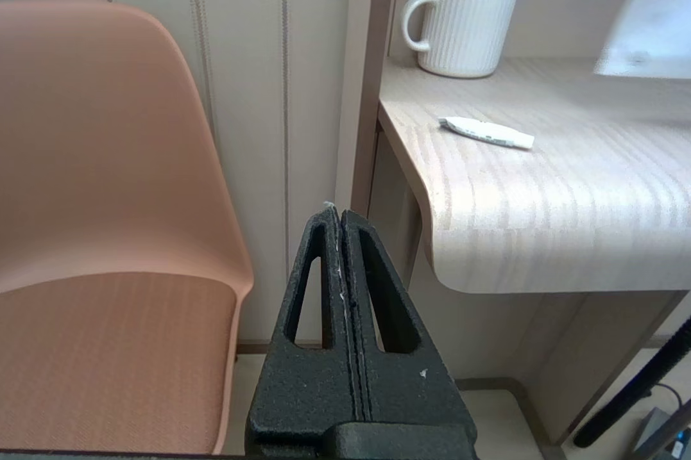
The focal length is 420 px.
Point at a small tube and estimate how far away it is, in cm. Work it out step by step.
Pixel: (487, 132)
Endpoints: (438, 120), (533, 143)
Apparent span = √((533 − 438)² + (143 − 120)²) = 98 px
Physical span ≈ 7.5 cm
Distance from the camera = focal length × physical span / apparent span = 420 × 7.5 / 98 = 32.1 cm
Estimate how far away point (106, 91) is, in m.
0.546
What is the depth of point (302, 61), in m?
0.590
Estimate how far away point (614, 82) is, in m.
0.432
